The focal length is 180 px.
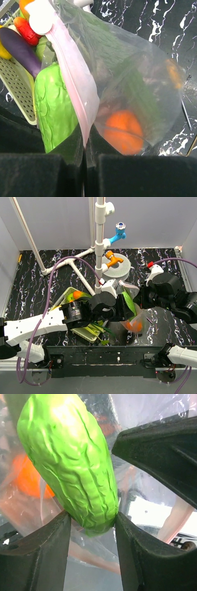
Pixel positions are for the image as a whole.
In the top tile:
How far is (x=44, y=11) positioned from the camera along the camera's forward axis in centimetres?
11.3

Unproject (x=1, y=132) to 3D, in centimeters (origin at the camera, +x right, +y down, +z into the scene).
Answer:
(-9.3, 3.2, 16.5)

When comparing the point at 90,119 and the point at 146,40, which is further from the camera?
the point at 146,40

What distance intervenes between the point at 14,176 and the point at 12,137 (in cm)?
15.8

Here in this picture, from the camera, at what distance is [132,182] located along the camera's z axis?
0.032m

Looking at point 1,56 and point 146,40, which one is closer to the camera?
point 146,40

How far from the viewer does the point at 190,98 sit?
40.3 cm

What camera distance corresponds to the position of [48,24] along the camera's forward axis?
11.4 centimetres

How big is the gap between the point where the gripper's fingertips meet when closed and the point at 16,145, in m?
0.078

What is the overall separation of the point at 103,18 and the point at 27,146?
379 millimetres

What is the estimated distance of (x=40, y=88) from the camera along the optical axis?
0.140 meters

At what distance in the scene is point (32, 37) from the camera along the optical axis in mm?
405

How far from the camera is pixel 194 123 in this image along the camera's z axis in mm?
400

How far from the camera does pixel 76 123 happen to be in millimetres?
142

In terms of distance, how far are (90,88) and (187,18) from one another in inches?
15.31

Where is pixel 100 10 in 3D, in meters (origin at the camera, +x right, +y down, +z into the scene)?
(0.004, -0.224, 0.455)

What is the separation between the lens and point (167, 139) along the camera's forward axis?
41.3cm

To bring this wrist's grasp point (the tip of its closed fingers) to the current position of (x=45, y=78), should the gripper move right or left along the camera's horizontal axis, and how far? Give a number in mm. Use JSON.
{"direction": "left", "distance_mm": 25}

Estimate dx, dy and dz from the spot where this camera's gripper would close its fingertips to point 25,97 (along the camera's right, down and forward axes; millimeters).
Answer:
(-174, -23, 303)

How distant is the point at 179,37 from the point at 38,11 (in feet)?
1.245

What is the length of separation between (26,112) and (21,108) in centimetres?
1.6

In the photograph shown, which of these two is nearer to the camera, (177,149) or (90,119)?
(90,119)

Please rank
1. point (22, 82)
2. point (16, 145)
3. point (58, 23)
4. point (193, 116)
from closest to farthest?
point (58, 23)
point (16, 145)
point (193, 116)
point (22, 82)

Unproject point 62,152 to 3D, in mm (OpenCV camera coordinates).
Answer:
(-17, 25, 81)

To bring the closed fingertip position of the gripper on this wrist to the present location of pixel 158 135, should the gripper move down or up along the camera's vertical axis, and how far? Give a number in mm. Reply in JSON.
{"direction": "down", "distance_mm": 63}

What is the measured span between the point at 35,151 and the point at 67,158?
5.09 inches

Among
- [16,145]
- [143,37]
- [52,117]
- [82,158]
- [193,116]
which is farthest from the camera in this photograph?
[143,37]
